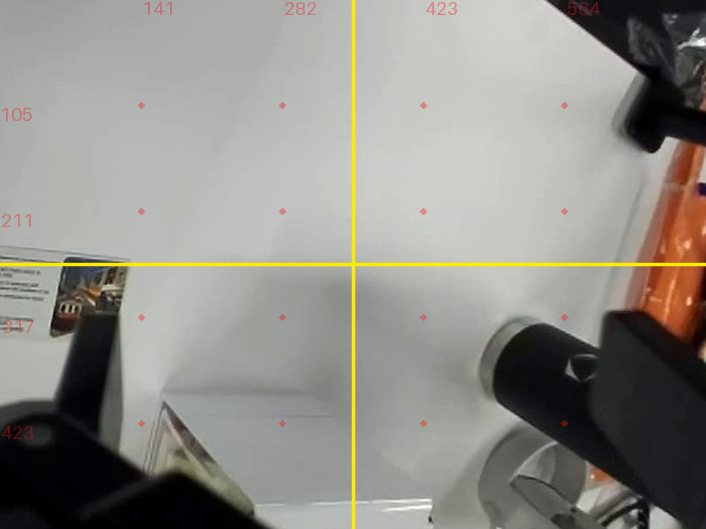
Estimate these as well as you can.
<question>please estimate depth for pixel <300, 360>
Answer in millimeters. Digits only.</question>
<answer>604</answer>
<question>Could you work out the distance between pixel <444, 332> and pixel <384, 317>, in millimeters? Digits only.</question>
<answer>58</answer>
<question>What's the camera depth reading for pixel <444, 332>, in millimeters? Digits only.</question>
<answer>667</answer>
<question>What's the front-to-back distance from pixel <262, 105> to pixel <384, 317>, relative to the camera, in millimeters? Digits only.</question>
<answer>106</answer>
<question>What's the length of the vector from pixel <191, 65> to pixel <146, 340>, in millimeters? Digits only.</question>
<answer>169</answer>
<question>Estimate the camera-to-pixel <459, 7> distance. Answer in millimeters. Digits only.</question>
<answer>578</answer>
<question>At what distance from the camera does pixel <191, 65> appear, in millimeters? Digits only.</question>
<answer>492</answer>
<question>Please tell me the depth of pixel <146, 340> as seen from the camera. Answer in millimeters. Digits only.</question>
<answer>534</answer>
